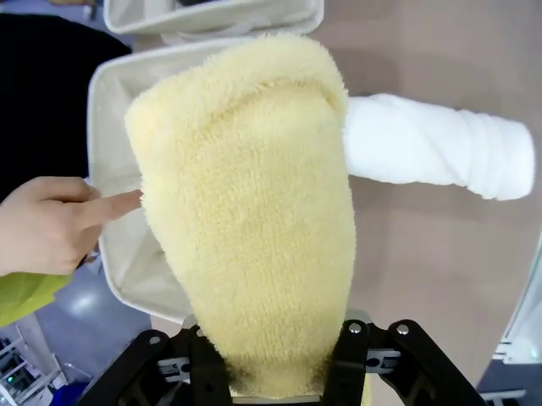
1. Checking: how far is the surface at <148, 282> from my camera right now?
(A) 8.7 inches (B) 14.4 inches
B
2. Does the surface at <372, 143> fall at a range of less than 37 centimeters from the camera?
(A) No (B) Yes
B
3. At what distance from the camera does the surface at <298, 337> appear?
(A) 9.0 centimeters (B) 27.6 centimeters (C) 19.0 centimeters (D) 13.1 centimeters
A
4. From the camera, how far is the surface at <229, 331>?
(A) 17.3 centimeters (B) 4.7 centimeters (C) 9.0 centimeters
C
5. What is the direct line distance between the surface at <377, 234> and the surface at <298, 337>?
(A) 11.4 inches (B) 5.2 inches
A
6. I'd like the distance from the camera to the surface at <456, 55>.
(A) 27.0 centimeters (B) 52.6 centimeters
A
